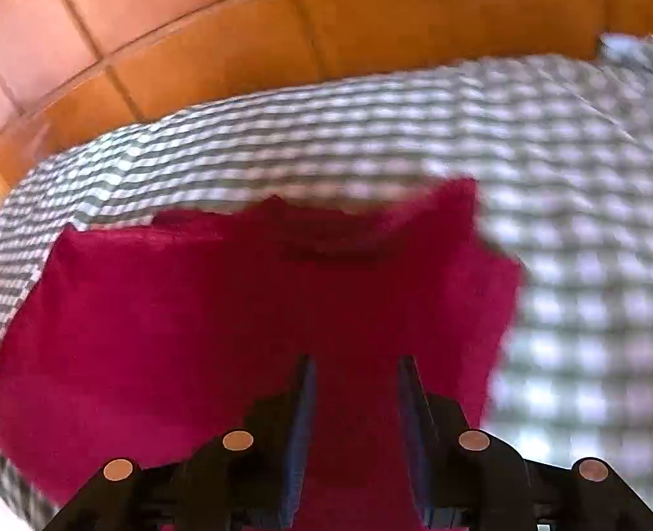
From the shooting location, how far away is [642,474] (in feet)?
0.42

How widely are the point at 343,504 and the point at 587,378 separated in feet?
0.47

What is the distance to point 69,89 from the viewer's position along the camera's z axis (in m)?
0.65

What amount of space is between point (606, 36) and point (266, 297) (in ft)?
1.60

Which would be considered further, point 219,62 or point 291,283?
point 219,62

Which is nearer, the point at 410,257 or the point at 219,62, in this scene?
the point at 410,257

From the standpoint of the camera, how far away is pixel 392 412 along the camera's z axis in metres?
0.19

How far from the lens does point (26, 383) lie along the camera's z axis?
26.8 centimetres

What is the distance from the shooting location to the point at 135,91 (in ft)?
2.06

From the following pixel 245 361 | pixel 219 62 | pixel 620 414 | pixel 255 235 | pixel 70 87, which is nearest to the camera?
pixel 620 414

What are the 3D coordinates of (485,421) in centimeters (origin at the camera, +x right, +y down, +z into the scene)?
(8.0, 7.9, 18.0)

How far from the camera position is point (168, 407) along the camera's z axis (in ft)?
0.73

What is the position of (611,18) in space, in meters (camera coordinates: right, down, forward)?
(0.335, -0.303, 0.319)

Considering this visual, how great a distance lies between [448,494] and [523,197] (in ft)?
0.80

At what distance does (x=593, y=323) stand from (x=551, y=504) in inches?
6.70

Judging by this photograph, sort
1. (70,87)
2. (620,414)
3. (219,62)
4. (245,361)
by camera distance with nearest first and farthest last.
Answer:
(620,414) → (245,361) → (219,62) → (70,87)

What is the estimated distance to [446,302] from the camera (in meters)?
0.21

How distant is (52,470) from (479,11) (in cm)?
61.4

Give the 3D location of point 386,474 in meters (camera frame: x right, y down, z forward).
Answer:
(0.027, 0.099, 0.170)

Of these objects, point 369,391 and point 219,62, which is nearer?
point 369,391

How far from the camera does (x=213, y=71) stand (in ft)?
1.84

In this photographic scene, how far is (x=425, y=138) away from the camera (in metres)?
0.33

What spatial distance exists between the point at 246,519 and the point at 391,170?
0.29 m
